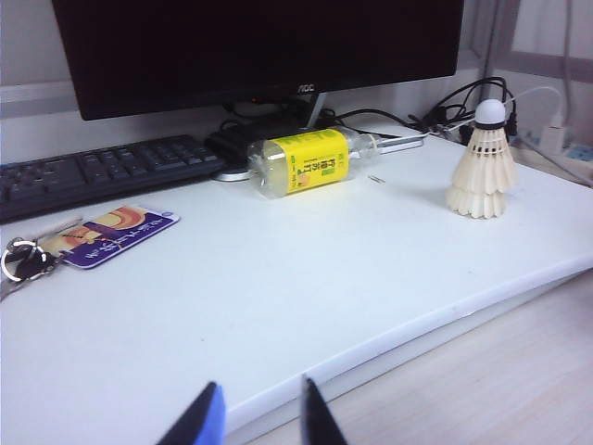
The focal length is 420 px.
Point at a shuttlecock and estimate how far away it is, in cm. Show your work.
Position in the image: (485, 173)
Opposite edges: (470, 215), (504, 120)
Size in pixels = √((504 - 470)² + (215 - 120)²) = 101 px
Physical size ≈ 9.7 cm
Distance = focal length · physical size / size in pixels = 420 · 9.7 / 101 = 40.3 cm
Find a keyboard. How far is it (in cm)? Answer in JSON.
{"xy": [42, 185], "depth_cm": 43.6}
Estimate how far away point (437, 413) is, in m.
0.296
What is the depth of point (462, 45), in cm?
86.7
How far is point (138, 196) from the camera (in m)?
0.480
